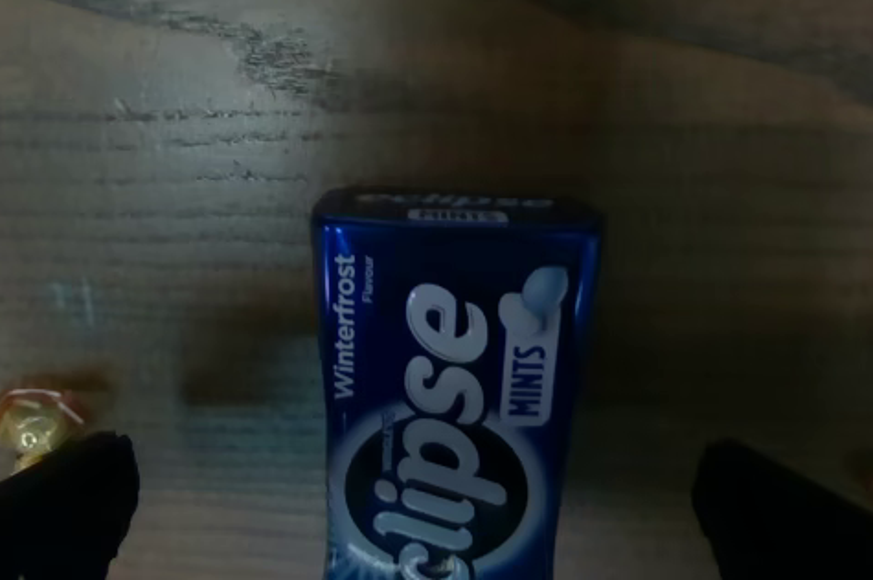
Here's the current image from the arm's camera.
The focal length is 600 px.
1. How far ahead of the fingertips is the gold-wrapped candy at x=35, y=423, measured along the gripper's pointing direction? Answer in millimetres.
6 mm
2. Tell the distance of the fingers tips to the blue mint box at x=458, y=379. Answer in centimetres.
2.5 cm
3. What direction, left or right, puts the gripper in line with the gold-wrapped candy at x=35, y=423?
left
